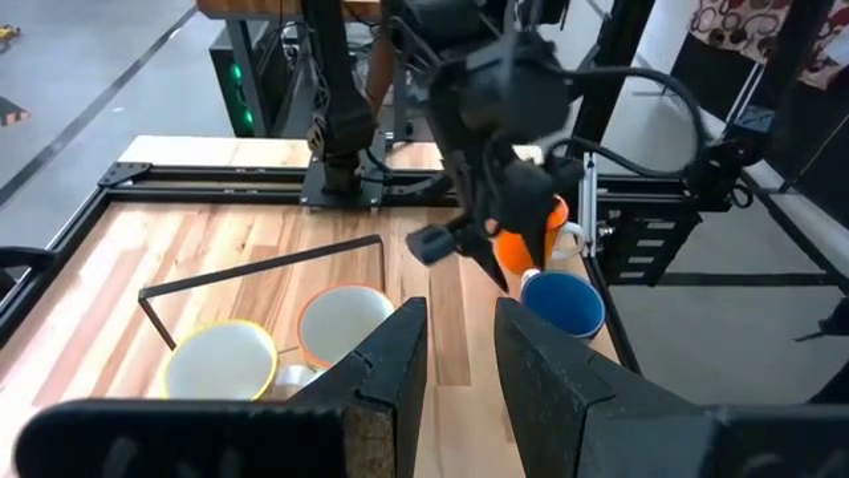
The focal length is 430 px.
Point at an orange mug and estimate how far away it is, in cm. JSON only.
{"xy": [511, 251], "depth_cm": 57.4}
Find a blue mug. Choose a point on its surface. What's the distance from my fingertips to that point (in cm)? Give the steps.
Where the fingertips would meet: at (467, 318), depth ≈ 11.0 cm
Blue mug: at (559, 296), depth ≈ 48.4 cm
Ahead = object depth - fingertip depth = 48.4 - 11.0 = 37.4 cm
Right of the fingertips ≈ 13.9 cm
Down from the fingertips ≈ 4.2 cm
Distance = √(ahead² + right² + down²) = √(37.4² + 13.9² + 4.2²) = 40.1 cm
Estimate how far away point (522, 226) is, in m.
0.381
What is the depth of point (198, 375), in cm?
32.7
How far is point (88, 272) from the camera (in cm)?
57.7
